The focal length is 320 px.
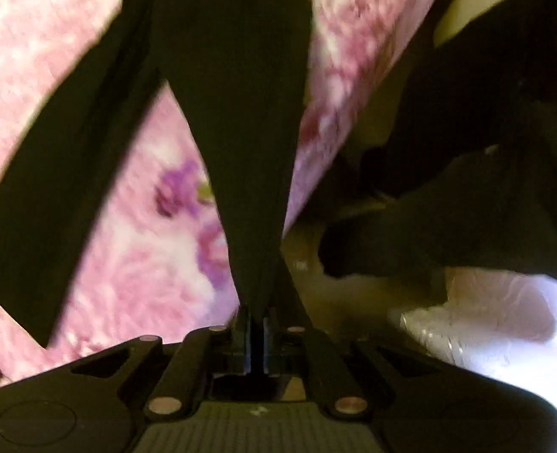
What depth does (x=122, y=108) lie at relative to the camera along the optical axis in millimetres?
310

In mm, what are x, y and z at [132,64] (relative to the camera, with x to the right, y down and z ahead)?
(-169, -194, 317)

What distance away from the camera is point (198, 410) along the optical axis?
5.8 cm

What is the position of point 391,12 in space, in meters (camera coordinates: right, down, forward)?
(0.163, -0.303, 0.361)

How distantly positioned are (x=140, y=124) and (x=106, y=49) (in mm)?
131

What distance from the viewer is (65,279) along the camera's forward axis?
0.292m

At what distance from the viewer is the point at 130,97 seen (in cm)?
31.2

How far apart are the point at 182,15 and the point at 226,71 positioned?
0.363 feet

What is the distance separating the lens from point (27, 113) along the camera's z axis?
0.984 ft

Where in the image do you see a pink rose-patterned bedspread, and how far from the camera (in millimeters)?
(10, 94), 303 millimeters

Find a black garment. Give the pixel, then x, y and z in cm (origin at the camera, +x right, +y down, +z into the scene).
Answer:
(239, 94), at (-3.7, -13.3, 30.3)

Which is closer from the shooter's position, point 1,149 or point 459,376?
point 459,376

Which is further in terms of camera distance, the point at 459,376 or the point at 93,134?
the point at 93,134

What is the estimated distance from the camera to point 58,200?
0.296 metres

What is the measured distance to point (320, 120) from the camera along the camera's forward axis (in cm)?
35.0

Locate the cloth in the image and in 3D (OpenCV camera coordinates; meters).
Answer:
(48,205), at (-0.259, -0.027, 0.295)

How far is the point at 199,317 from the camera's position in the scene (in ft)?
1.000

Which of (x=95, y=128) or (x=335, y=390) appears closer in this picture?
(x=335, y=390)

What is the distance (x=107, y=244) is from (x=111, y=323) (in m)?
0.084
